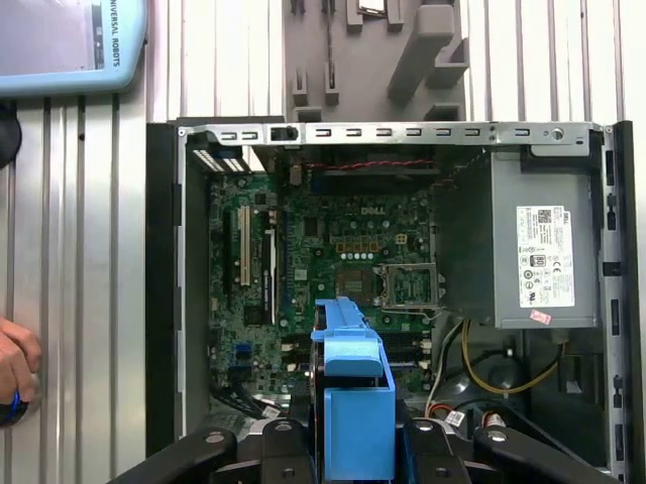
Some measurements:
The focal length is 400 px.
Which of the grey power supply located at (x=545, y=252) and the point at (x=25, y=405) is at the front, depth-wise?
Answer:
The grey power supply located at (x=545, y=252).
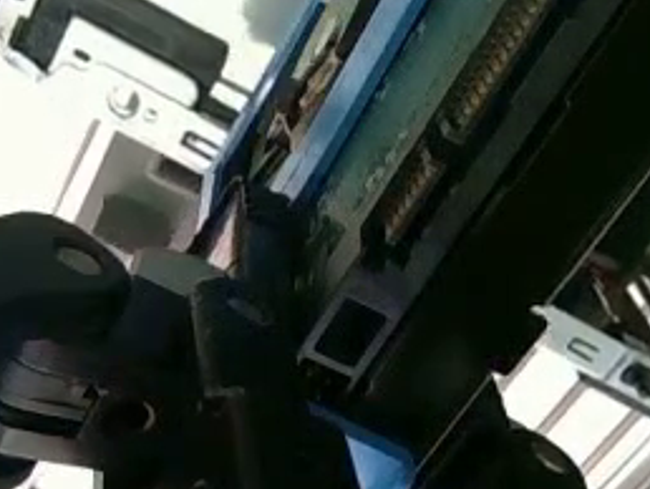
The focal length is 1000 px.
Which of the point at (x=346, y=74) and the point at (x=484, y=112) is at the front, depth-wise?
Answer:
The point at (x=484, y=112).
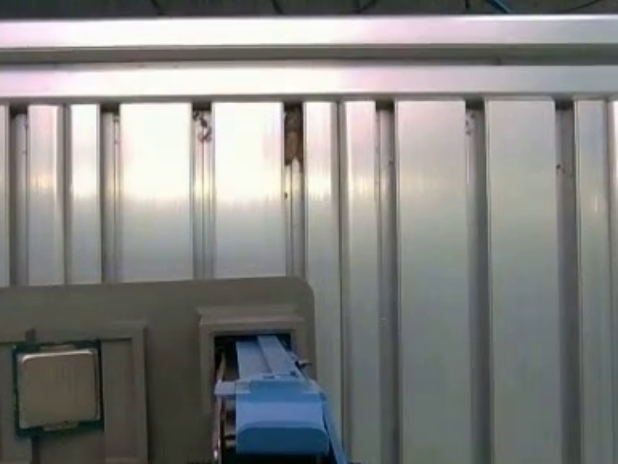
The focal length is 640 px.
Which of the slatted metal table located at (x=524, y=336) and the small square chip located at (x=56, y=389) is at the front, depth-wise?
Answer:
The small square chip.
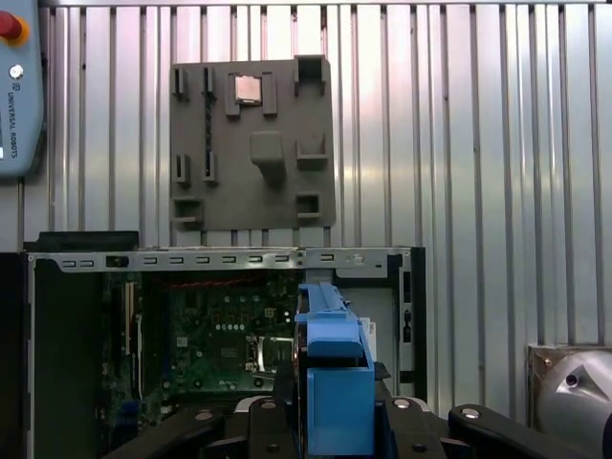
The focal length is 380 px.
Which of the motherboard located at (x=220, y=336) and the disk located at (x=334, y=372) is at the front, depth-wise?
Answer:
The disk.
